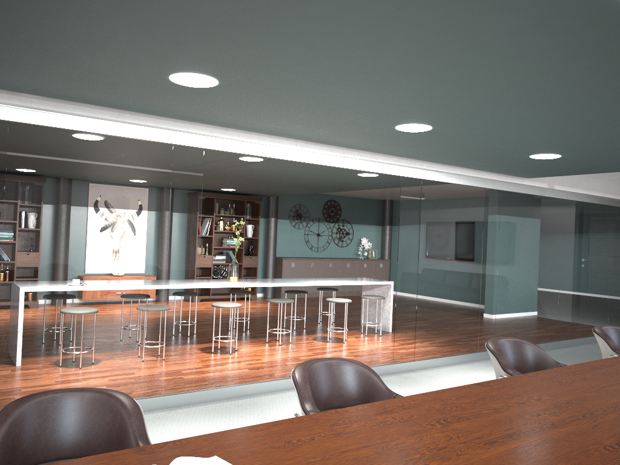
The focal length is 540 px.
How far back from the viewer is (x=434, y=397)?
6.29 feet

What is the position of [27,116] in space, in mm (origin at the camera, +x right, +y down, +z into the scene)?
(-1718, -705, 3267)

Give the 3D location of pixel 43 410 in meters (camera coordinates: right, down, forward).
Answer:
(-0.78, 0.52, 1.57)

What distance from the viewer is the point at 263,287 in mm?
11017

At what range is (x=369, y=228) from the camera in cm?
1266

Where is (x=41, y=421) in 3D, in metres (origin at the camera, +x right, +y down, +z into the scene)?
(-0.78, 0.55, 1.56)

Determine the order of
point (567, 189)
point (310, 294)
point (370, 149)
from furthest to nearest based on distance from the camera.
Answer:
point (310, 294) > point (567, 189) > point (370, 149)

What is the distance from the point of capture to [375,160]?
4813 mm

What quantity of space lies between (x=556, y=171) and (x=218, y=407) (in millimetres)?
3994

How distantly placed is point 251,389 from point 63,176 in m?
2.08

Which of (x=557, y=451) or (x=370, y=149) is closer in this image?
(x=557, y=451)

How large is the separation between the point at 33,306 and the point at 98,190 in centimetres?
83

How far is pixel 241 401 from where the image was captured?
13.3ft

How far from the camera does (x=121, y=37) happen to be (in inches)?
85.3

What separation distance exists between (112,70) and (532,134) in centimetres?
273

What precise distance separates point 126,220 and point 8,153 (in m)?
0.80

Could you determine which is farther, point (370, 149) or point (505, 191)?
point (505, 191)

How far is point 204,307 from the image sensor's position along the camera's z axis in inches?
357

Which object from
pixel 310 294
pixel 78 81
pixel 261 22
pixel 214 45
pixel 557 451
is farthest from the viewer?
pixel 310 294

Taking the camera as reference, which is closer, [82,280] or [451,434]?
[451,434]

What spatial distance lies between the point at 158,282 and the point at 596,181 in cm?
590

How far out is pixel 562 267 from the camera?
6.76m

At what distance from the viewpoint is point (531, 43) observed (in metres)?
2.04
